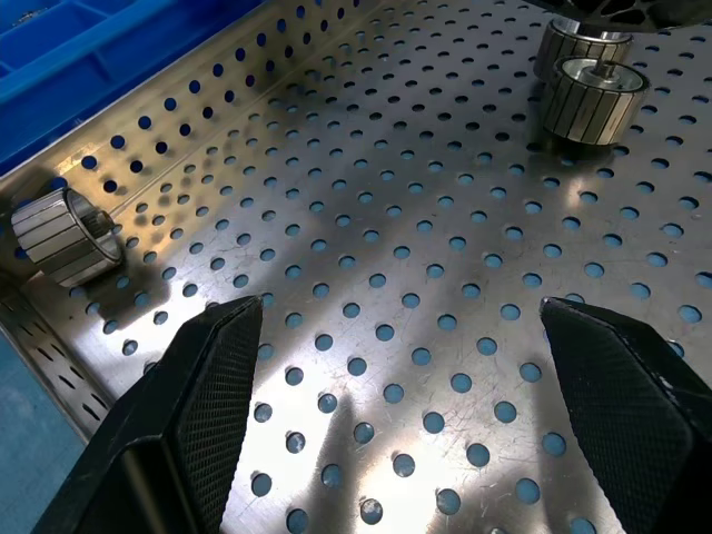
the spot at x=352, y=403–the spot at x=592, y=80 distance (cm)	14.6
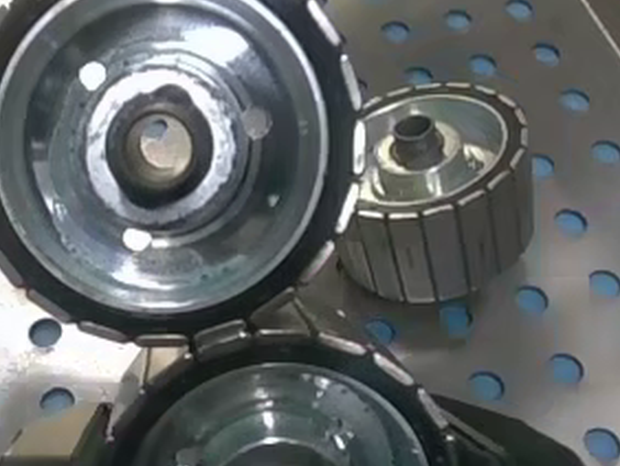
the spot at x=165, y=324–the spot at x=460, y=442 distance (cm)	3.3
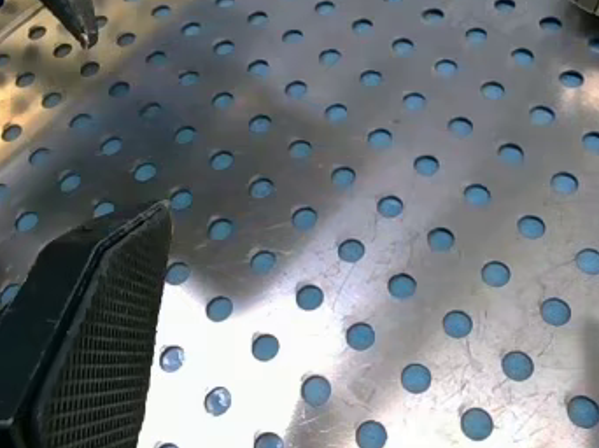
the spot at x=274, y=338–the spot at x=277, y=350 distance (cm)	0.3
